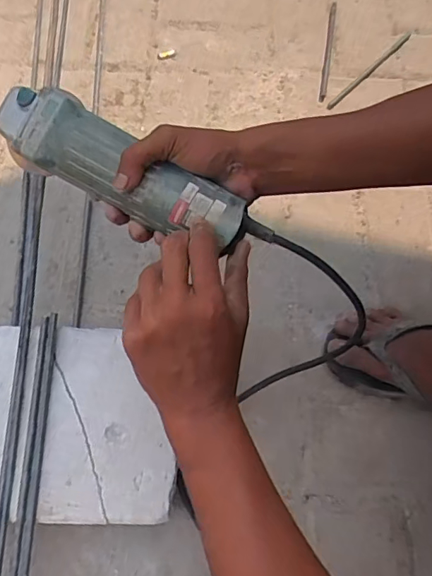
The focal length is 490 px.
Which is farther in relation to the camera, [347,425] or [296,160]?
[347,425]

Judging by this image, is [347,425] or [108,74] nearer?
[347,425]

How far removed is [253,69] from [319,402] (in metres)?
0.555

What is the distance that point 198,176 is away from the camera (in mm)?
387

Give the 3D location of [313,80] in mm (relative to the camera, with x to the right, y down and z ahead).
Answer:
(166, -355, 808)

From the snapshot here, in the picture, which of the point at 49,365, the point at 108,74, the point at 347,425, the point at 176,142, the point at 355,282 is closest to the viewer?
the point at 176,142

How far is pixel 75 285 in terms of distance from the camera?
0.660 m

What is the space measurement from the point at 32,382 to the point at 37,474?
0.299 feet

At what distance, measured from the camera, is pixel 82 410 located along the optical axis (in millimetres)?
526

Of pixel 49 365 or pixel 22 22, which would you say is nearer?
pixel 49 365

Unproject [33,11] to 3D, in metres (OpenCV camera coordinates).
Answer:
(-0.325, -0.492, 0.833)

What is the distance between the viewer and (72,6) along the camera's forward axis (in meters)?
0.863

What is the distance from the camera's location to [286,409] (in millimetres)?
604

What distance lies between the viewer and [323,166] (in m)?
0.410

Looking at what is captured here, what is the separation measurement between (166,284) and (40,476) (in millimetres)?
287

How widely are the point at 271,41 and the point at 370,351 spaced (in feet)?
1.845

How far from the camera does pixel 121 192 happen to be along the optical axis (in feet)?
1.242

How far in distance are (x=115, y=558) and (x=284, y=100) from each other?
68.9 cm

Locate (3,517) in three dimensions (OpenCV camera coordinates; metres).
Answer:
(-0.205, 0.221, 0.483)

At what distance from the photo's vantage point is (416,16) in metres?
0.894

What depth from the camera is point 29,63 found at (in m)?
0.798

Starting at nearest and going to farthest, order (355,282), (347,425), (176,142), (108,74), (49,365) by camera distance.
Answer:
(176,142) < (49,365) < (347,425) < (355,282) < (108,74)

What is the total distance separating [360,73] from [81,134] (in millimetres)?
619
